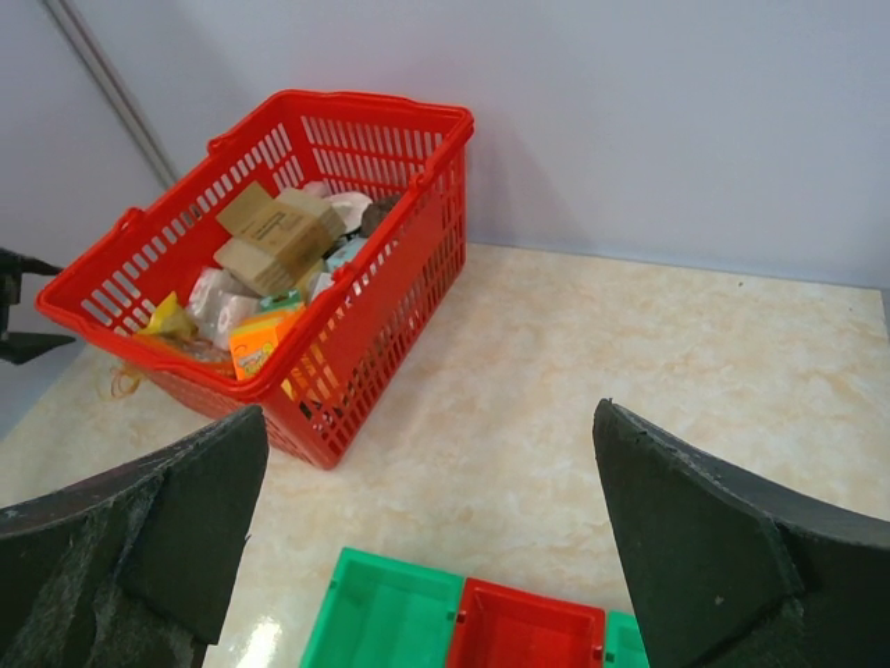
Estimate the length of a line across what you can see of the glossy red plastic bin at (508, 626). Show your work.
Physical size ≈ 12.1 cm
Edge pixels: (456, 623), (604, 623)
Apparent size = 604 − 456 = 148 px
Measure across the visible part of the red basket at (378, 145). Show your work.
Physical size ≈ 35.3 cm
Edge pixels: (192, 171), (425, 321)
Apparent size = √((425 − 192)² + (321 − 171)²) = 277 px
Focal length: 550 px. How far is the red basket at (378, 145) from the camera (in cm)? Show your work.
Distance from the camera = focal length × physical size / apparent size = 550 × 35.3 / 277 = 70.1 cm
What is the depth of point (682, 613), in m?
0.096
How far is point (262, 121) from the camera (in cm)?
75.1
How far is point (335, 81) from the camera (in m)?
0.748
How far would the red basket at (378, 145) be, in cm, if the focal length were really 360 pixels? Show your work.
Distance from the camera = focal length × physical size / apparent size = 360 × 35.3 / 277 = 45.9 cm
